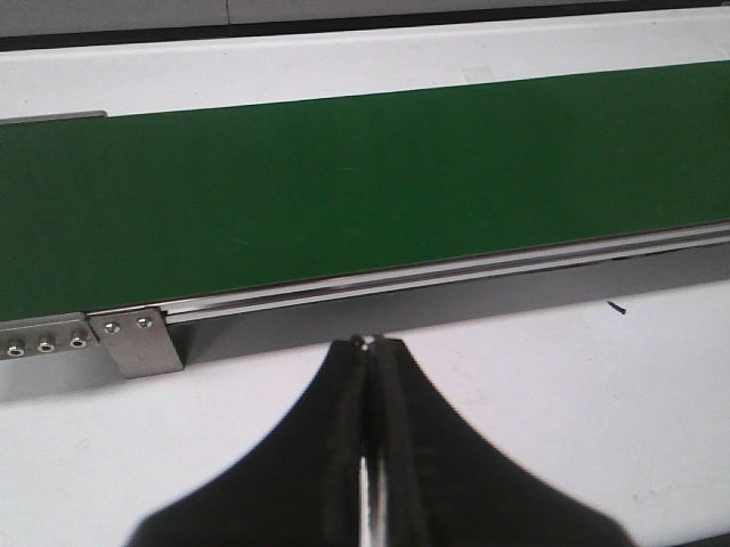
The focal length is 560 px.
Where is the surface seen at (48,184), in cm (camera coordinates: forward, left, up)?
(33.0, 18.5, 3.8)

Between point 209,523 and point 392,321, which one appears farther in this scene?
point 392,321

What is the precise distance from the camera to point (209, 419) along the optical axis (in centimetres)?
31.8

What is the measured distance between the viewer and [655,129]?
1.260 ft

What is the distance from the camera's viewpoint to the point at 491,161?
358 mm

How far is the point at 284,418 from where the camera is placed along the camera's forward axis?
85 mm

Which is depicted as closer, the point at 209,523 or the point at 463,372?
the point at 209,523

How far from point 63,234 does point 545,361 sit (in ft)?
0.95

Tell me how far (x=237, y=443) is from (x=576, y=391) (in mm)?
201

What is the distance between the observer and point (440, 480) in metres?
0.07

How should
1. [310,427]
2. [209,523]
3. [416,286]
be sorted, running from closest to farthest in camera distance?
[209,523], [310,427], [416,286]

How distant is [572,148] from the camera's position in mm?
368

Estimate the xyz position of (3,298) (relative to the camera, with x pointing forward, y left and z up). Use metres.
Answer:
(0.281, 0.180, -0.025)

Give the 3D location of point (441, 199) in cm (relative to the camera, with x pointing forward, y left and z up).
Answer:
(33.5, -4.6, 2.9)

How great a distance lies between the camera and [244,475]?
2.67 inches

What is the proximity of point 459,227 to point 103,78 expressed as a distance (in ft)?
1.18

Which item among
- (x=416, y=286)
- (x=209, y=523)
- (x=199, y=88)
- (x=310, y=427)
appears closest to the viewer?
(x=209, y=523)

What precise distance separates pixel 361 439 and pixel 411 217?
0.790 feet

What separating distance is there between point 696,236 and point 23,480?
15.76 inches

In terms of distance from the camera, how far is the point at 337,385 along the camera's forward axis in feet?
0.31

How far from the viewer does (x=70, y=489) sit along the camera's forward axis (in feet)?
0.96

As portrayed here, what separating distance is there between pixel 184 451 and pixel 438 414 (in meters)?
0.26
